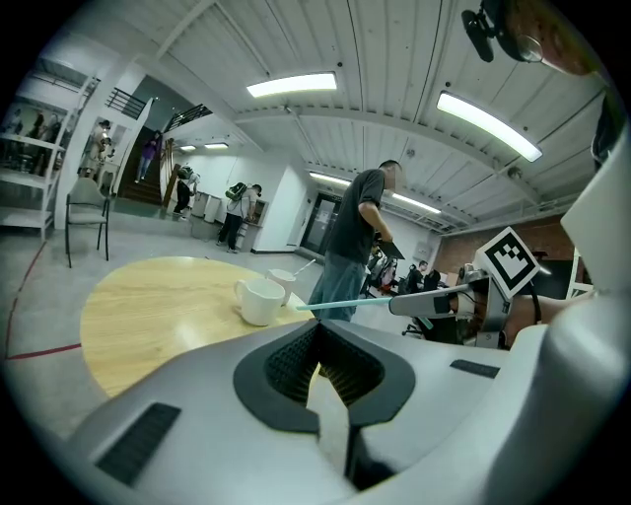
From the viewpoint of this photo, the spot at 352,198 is 1018 mm away.
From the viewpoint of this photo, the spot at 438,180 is 2477 mm away.
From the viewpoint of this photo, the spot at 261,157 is 3788 mm away.
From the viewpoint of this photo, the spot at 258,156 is 3815 mm away.
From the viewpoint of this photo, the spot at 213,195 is 4150 mm away.
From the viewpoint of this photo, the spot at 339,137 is 2610 mm away.
